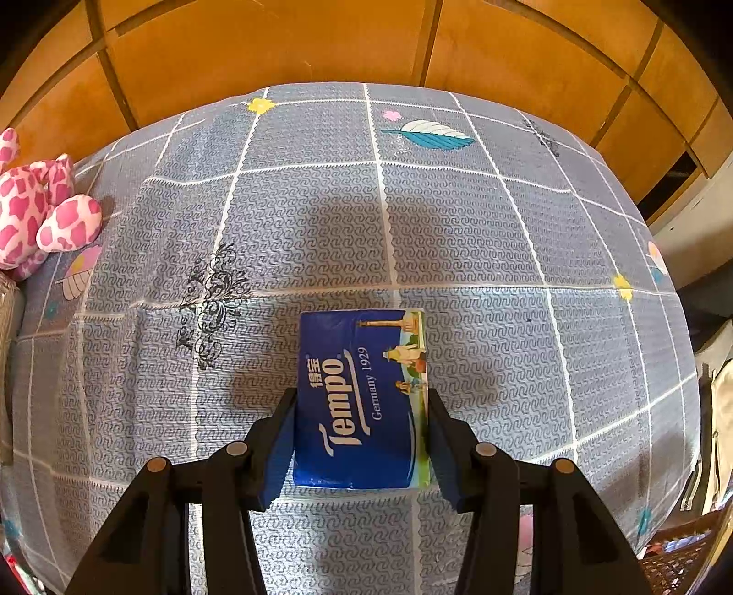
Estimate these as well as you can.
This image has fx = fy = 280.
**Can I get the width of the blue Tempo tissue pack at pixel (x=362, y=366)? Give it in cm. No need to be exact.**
The estimated width of the blue Tempo tissue pack at pixel (x=362, y=366) is 5 cm.

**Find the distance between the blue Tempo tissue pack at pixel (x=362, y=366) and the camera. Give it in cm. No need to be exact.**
The blue Tempo tissue pack at pixel (x=362, y=366) has a depth from the camera of 11 cm.

